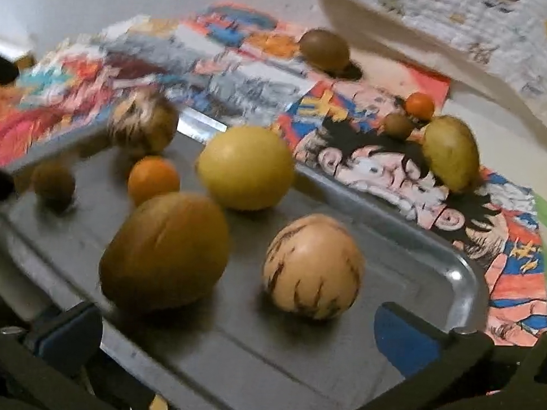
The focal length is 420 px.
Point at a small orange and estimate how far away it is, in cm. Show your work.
Location: (153, 175)
Opposite edges: (127, 187), (175, 168)
Span in the image = sqrt((175 - 127)^2 + (187 - 168)^2) = 52 px
Actual span ≈ 3.1 cm
Distance = focal length * actual span / span in the image = 420 * 3.1 / 52 = 25.0 cm
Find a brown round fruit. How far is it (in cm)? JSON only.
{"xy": [325, 51], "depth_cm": 47.1}
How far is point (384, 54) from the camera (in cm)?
53.1
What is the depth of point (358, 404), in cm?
18.8
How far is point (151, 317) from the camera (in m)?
0.211
